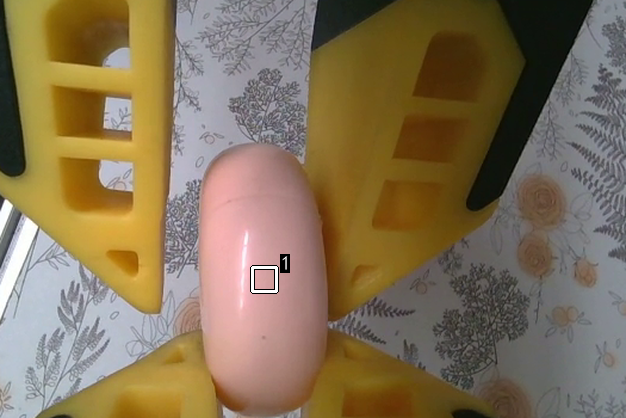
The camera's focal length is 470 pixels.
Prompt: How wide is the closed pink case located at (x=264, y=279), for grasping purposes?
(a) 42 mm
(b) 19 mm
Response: (b) 19 mm

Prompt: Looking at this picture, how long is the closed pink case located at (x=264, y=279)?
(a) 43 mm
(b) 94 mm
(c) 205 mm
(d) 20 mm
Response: (a) 43 mm

